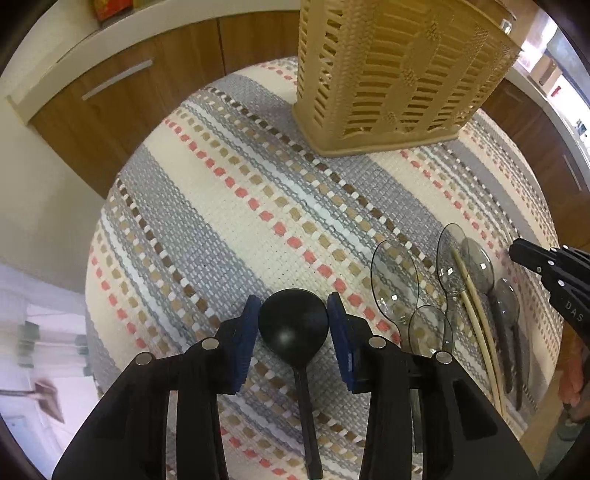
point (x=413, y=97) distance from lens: 11.5 cm.
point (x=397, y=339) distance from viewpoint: 12.6 cm.
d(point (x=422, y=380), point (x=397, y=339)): 7.0 cm.
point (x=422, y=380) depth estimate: 6.1 cm.
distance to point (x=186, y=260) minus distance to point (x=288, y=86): -5.2 cm.
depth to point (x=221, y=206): 14.7 cm.
